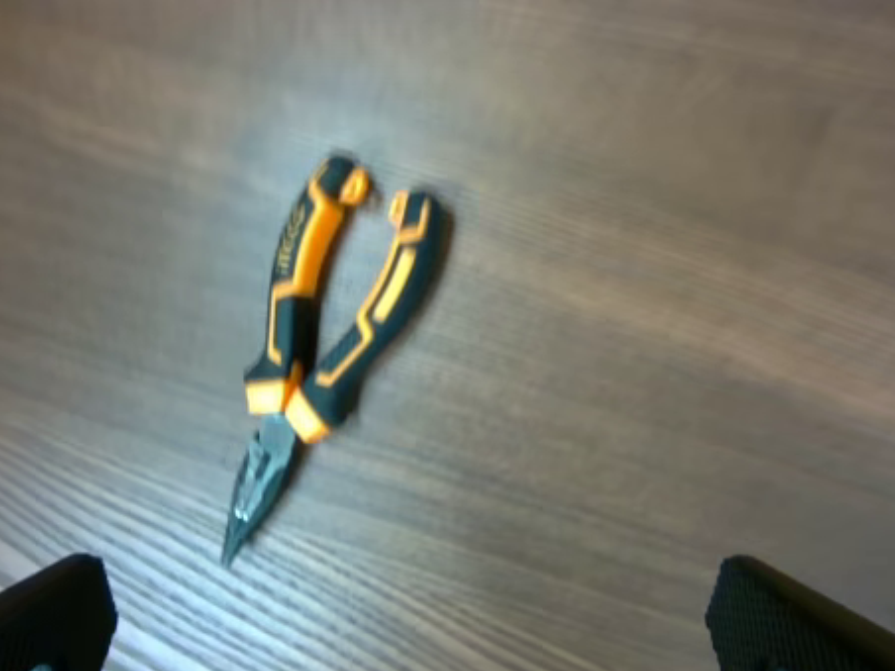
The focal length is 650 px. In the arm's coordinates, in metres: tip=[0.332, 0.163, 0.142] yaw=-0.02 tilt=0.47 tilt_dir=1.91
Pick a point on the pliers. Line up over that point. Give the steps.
Pliers: at (303, 406)
Where the gripper would land: (485, 436)
Gap right in the image ≈ -0.066 m
Gap up in the image ≈ 0.012 m
Image right, in the arm's axes = (cos(yaw), sin(yaw)) = (cos(-0.02), sin(-0.02)) = (1.000, -0.020)
Image up, in the arm's axes = (-sin(yaw), cos(yaw)) = (0.020, 1.000)
Move = gap right × image right + gap up × image up = -0.066 × (1.000, -0.020) + 0.012 × (0.020, 1.000) = (-0.066, 0.013) m
Goal = tip + move = (0.332, 0.163) + (-0.066, 0.013) = (0.266, 0.176) m
Length of the move = √((-0.066)² + 0.013²) = 0.067 m
Lined up to begin with (within 0.02 m)? 0.067 ≥ 0.02, so no
